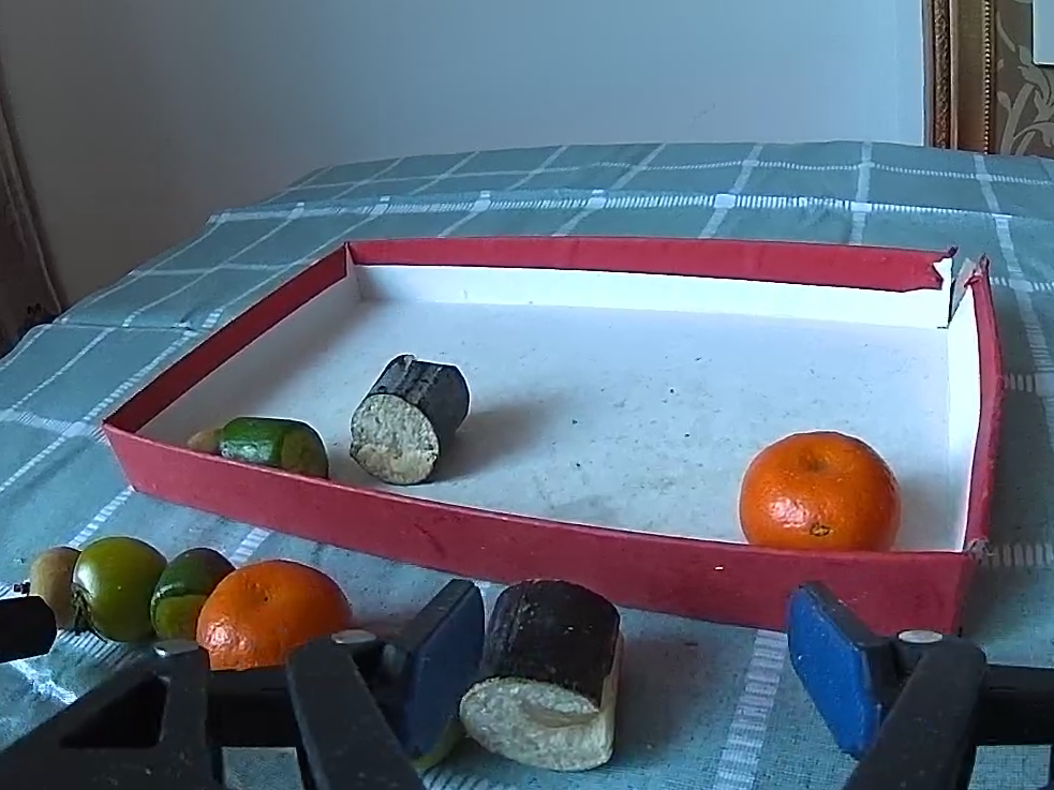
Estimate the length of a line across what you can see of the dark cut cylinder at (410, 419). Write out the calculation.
Actual size ≈ 3.3 cm
Edges: (366, 393), (448, 442)
Size in the image = √((448 − 366)² + (442 − 393)²) = 96 px
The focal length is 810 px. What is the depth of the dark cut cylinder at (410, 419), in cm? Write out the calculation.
Depth = focal length × actual size / size in the image = 810 × 3.3 / 96 = 27.8 cm
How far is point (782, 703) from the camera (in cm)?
18.9
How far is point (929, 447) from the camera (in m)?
0.269
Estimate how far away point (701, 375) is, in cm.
32.6
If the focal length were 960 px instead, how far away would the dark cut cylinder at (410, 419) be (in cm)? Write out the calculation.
Depth = focal length × actual size / size in the image = 960 × 3.3 / 96 = 33.0 cm
